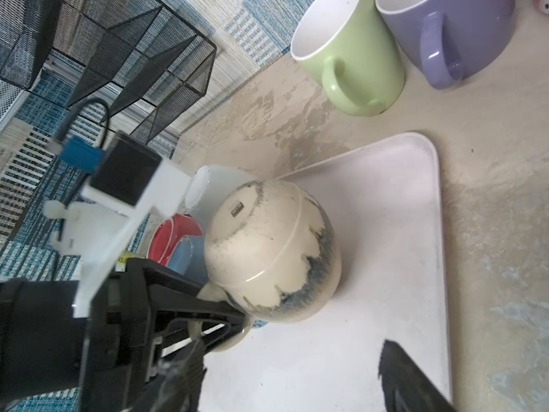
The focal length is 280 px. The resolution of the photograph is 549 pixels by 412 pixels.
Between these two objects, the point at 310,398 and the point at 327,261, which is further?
the point at 310,398

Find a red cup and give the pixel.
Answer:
(174, 234)

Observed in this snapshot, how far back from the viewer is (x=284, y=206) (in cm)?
19.6

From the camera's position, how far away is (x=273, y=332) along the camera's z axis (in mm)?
296

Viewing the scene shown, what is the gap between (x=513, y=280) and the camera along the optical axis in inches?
6.50

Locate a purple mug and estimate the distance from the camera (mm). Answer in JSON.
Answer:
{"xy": [450, 10], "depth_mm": 183}

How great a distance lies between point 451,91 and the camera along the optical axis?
24.1cm

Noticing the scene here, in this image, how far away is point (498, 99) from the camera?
20.7 centimetres

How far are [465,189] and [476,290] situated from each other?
0.071 meters

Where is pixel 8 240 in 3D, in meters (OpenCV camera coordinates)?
(-0.599, 0.072, 0.675)

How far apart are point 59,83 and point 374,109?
2.842ft

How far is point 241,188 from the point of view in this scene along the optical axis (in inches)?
8.80

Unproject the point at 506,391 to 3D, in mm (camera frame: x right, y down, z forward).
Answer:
(132, 98, 152)

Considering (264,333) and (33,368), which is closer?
(33,368)

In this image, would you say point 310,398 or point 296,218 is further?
point 310,398

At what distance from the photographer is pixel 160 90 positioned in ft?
2.491

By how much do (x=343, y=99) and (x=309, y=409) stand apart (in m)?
0.246

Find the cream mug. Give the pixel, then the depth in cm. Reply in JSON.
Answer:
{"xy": [273, 251], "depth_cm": 18.8}

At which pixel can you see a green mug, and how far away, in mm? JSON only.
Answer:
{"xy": [351, 52], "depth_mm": 240}

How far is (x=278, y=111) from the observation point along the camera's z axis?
475 millimetres

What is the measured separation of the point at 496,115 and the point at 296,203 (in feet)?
0.555

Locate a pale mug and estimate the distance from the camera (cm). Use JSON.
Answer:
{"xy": [217, 187], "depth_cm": 30.1}

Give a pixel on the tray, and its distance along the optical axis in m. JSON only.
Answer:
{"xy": [394, 212], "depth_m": 0.240}
